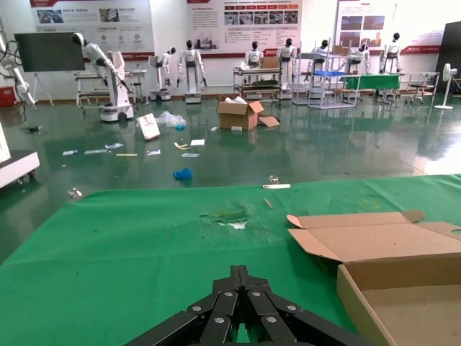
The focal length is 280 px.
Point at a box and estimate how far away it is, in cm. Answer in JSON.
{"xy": [234, 114], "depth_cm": 407.9}
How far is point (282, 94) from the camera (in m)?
5.47
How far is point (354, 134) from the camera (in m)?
3.81
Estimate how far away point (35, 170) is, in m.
2.83
